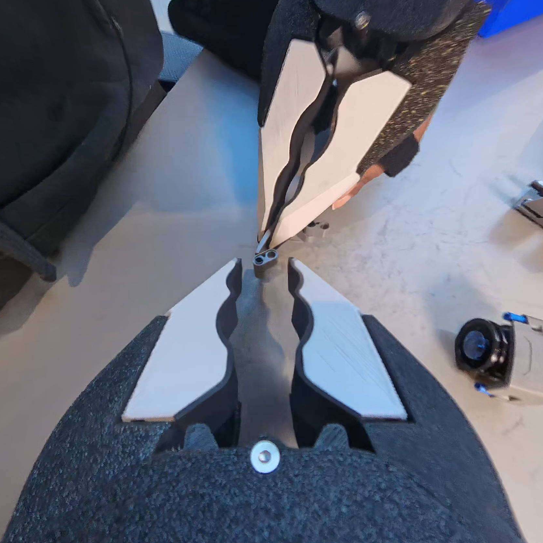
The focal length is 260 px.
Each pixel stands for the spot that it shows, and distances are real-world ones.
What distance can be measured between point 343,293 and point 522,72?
0.291 meters

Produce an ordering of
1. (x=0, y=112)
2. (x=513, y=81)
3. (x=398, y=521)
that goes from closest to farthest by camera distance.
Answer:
(x=398, y=521)
(x=0, y=112)
(x=513, y=81)

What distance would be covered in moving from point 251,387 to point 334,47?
0.184m

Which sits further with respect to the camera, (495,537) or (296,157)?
(296,157)

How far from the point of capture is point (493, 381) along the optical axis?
0.147 m

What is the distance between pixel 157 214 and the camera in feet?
0.635

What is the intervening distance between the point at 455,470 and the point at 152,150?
0.255 m

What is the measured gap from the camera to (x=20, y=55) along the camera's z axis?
0.428 ft

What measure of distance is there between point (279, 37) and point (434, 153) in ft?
0.504

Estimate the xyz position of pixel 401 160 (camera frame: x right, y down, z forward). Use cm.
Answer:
(7.5, -6.3, 15.7)

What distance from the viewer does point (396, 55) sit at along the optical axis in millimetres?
126

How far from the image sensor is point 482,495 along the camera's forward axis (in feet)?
0.157

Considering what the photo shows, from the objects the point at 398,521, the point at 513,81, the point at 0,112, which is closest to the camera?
the point at 398,521

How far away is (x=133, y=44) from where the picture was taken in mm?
187

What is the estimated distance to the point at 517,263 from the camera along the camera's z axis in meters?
0.182

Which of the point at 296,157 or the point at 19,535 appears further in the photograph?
the point at 296,157

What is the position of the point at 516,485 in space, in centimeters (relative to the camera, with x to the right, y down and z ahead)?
(12.7, 11.1, 13.1)

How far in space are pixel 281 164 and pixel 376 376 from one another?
0.390 feet

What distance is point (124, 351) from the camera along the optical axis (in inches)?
3.05

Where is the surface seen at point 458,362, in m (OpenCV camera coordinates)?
(0.110, 0.054, 0.152)

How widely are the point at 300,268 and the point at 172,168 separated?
149mm

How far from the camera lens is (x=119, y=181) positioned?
0.673 ft
